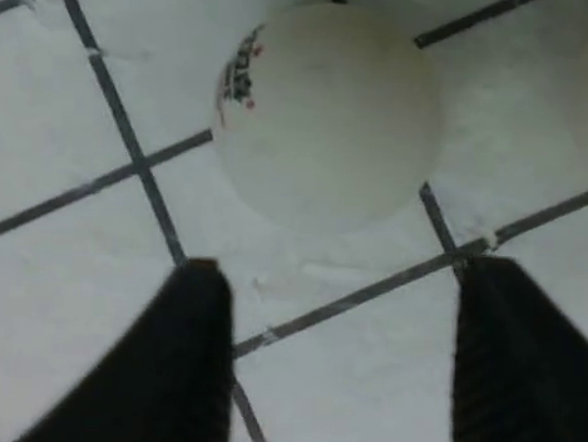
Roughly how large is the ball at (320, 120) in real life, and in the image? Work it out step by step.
True span ~ 3.9 cm
Opposite edges: (221, 160), (434, 75)
Span in pixels = sqrt((434 - 221)**2 + (160 - 75)**2) = 229 px
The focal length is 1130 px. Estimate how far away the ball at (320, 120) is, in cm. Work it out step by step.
Distance from the camera = focal length * true span / span in pixels = 1130 * 3.9 / 229 = 19.2 cm
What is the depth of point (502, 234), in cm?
21.1
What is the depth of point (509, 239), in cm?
21.0
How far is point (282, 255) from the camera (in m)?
0.21
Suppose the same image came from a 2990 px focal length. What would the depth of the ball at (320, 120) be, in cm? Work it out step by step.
Distance from the camera = focal length * true span / span in pixels = 2990 * 3.9 / 229 = 50.9 cm
